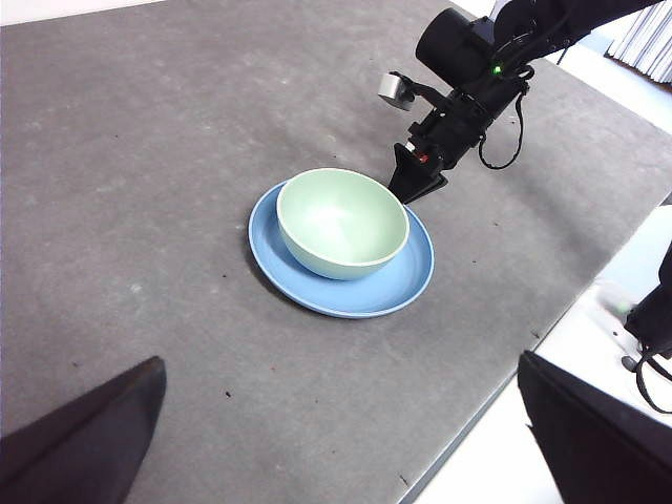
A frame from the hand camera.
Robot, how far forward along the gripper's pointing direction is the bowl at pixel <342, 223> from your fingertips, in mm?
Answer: 418 mm
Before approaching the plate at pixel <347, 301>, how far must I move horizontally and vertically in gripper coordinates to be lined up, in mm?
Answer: 2 mm right / 140 mm down
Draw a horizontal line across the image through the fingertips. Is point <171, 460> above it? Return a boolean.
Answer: false
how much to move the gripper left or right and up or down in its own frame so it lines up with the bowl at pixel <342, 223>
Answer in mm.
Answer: 2 mm left / 88 mm down
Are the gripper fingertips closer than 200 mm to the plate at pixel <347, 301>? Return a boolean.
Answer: false
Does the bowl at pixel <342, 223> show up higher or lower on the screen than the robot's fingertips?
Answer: higher
